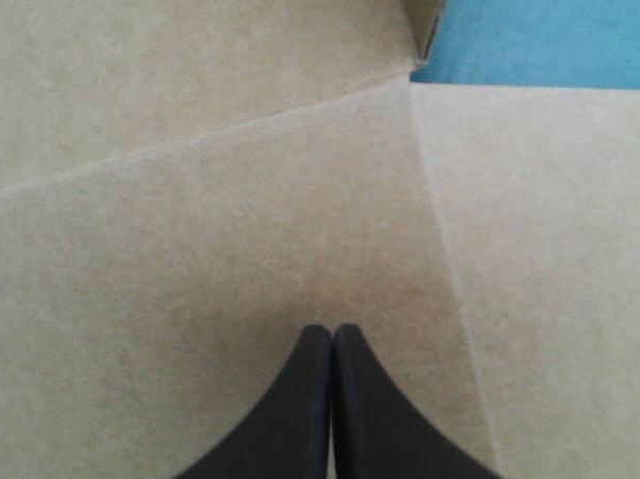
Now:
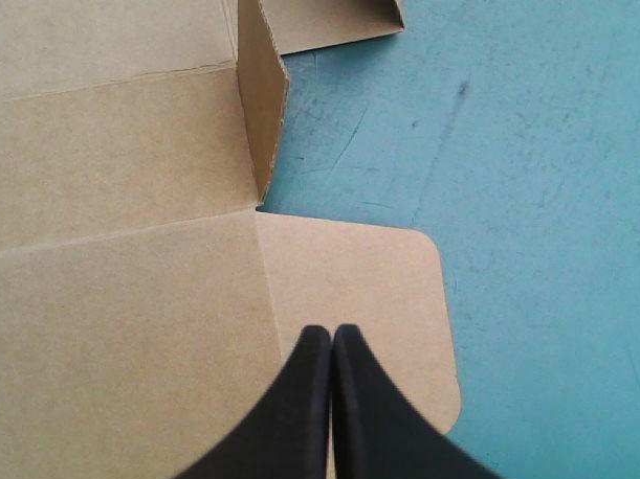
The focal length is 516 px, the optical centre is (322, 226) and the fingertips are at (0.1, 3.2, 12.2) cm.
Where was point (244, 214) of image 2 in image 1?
[386, 93]
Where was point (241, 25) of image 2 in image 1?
out of view
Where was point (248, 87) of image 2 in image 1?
out of view
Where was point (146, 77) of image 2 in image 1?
out of view
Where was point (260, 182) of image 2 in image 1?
[417, 15]
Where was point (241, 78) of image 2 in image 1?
out of view
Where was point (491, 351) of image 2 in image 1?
out of view
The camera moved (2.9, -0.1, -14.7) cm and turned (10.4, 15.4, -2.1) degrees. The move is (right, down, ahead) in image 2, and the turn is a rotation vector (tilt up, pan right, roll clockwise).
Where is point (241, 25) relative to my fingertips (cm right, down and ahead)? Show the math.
In image 1: out of view, so can't triangulate
Depth: about 27.1 cm
Right of the camera = (x - centre x) * depth / focal length = (241 - 322) * 27.1 / 516 = -4.3 cm
Down from the camera = (y - centre y) * depth / focal length = (25 - 226) * 27.1 / 516 = -10.6 cm
From the fingertips = (right, down, depth) - fingertips = (-4.3, -10.6, 27.1) - (0.1, 3.2, 12.2) = (-4.4, -13.8, 14.9) cm
Between the fingers? no
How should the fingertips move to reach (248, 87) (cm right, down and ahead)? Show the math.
In image 1: out of view, so can't triangulate
Depth: about 28.3 cm
Right of the camera = (x - centre x) * depth / focal length = (248 - 322) * 28.3 / 516 = -4.1 cm
Down from the camera = (y - centre y) * depth / focal length = (87 - 226) * 28.3 / 516 = -7.6 cm
From the fingertips = (right, down, depth) - fingertips = (-4.1, -7.6, 28.3) - (0.1, 3.2, 12.2) = (-4.2, -10.8, 16.1) cm
Between the fingers? no
